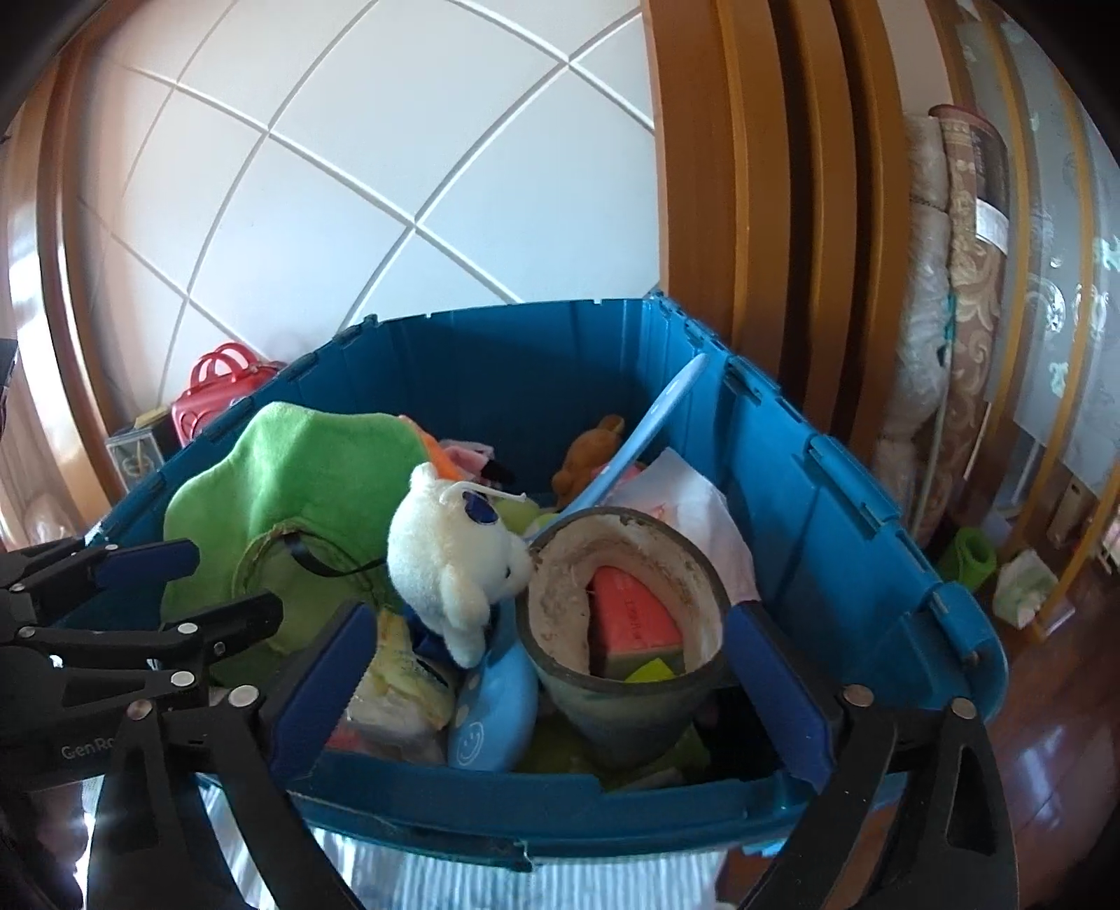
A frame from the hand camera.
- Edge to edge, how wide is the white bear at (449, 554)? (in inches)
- Just about 1.9 inches.
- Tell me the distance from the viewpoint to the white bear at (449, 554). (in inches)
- That's 5.1 inches.
